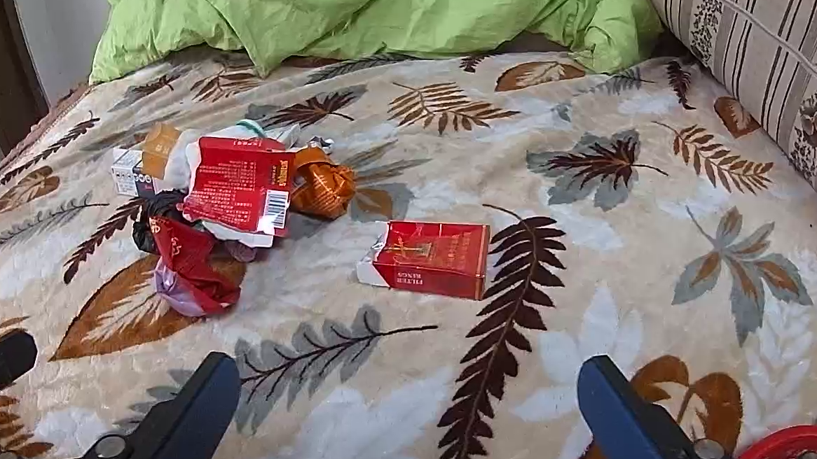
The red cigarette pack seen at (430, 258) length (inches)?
3.1
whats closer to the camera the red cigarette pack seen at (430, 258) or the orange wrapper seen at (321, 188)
red cigarette pack
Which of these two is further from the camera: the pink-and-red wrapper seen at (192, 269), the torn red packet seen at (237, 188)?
torn red packet
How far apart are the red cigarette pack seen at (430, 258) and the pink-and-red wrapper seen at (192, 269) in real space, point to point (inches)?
6.4
